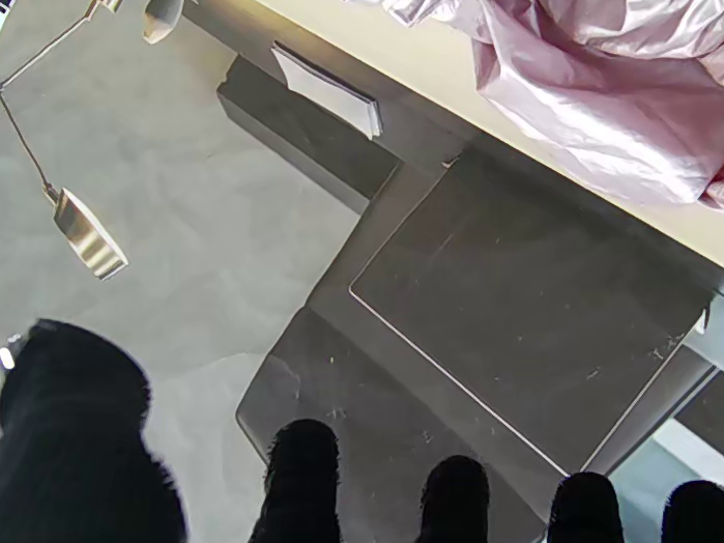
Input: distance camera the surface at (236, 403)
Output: 0.714 m.
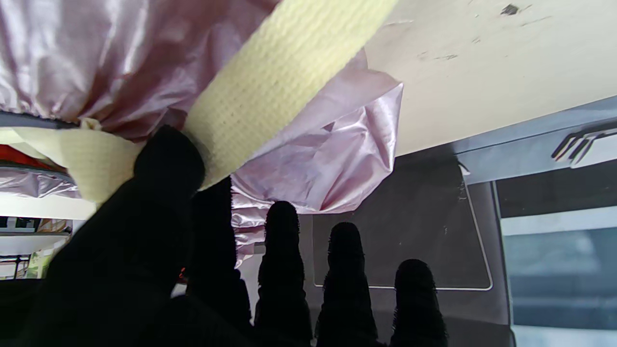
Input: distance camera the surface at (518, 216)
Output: 0.390 m.
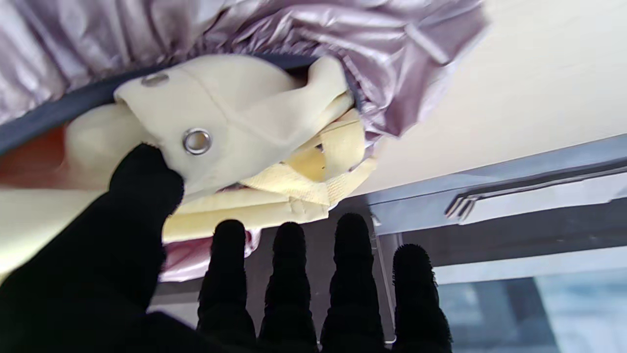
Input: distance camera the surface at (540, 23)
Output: 0.183 m.
